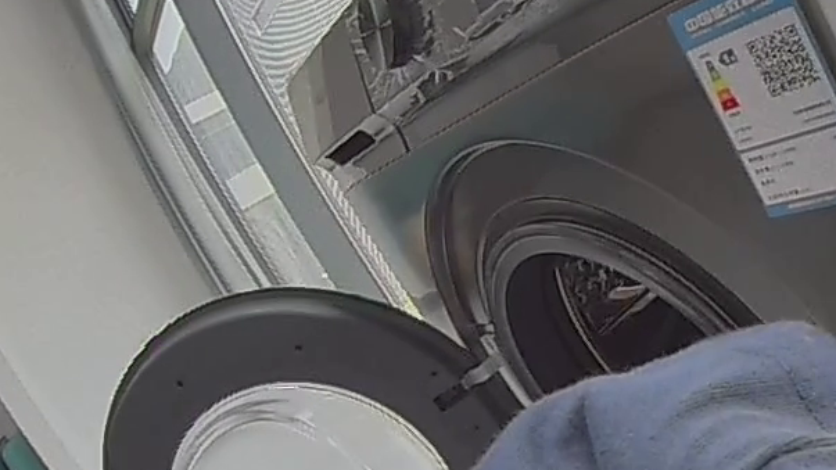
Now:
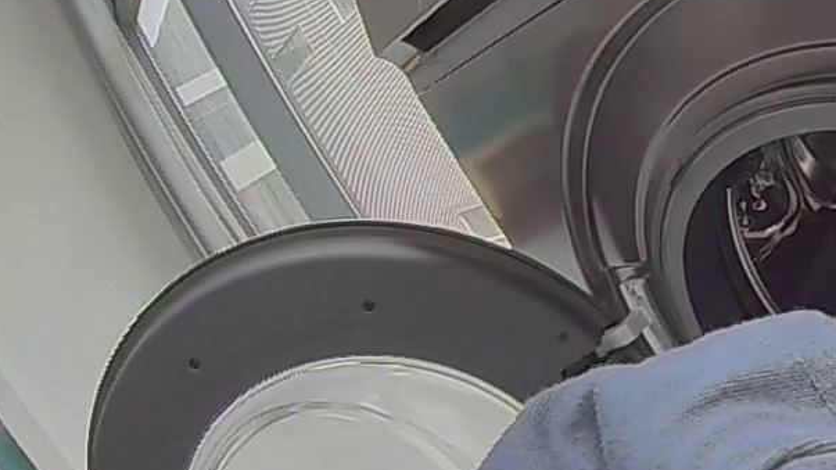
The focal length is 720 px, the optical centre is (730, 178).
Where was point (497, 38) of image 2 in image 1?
[377, 167]
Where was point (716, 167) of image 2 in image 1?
[510, 267]
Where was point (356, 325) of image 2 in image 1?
[292, 360]
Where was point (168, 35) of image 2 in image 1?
[180, 64]
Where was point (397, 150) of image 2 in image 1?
hidden
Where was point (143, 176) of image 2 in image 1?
[155, 197]
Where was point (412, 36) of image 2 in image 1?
[331, 155]
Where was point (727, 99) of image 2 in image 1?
[511, 223]
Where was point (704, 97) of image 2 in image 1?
[499, 221]
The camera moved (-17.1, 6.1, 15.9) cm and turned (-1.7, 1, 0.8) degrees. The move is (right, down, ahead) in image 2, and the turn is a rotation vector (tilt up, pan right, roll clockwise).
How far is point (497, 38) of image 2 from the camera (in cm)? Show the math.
In image 1: (377, 167)
Lens distortion: too large to triangulate
Depth: about 41.8 cm
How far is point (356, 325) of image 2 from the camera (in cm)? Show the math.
In image 1: (292, 360)
Lens distortion: too large to triangulate
Depth: about 42.5 cm
